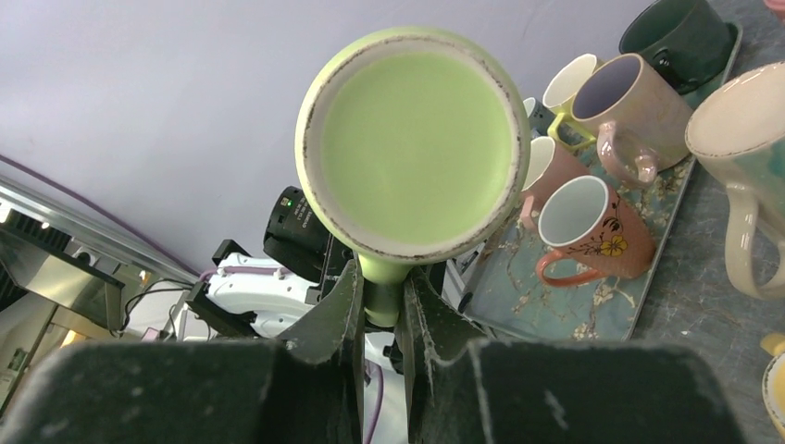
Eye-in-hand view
### Held up as a printed transparency and seen from its reverse side, which side of the pink mug located at (x=595, y=233) would the lime-green mug located at (x=413, y=138) be on, left or right?
right

### If the true camera distance of the cream mug located at (x=737, y=122) were mistakenly recorded as the distance of the lime-green mug located at (x=413, y=138), would the recorded value for the lime-green mug located at (x=413, y=138) be too low or too high?
too high

### Pulled directly away from the camera, would the pink mug located at (x=595, y=233) lead the way ahead of the lime-green mug located at (x=413, y=138)?
yes

### If this photo were rotated 180 degrees, would the lime-green mug located at (x=413, y=138) end up to the right or left of the cream mug located at (x=737, y=122)?
right

### If a person described the cream mug located at (x=737, y=122) as being to the left of the pink mug located at (x=595, y=233) here, did they make an error?
yes

